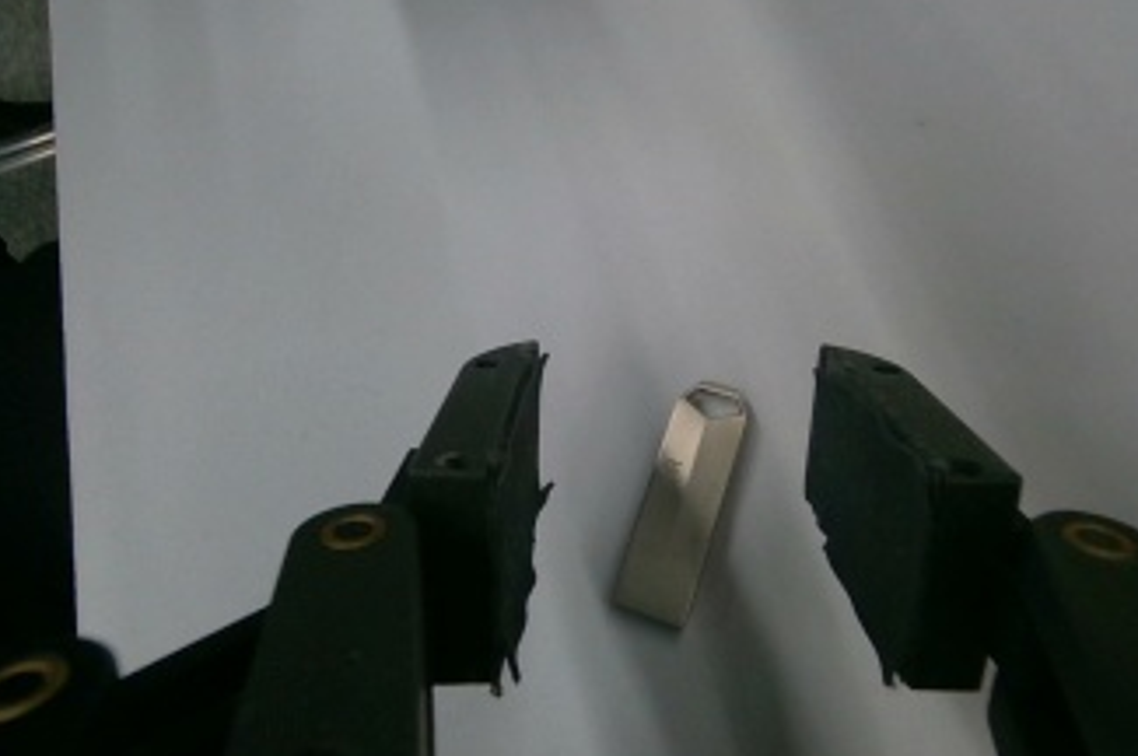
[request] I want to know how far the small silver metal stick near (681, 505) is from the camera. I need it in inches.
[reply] 4.8 in
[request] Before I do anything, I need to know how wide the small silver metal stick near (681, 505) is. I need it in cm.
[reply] 1.2 cm
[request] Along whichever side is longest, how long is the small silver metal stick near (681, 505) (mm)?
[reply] 39 mm
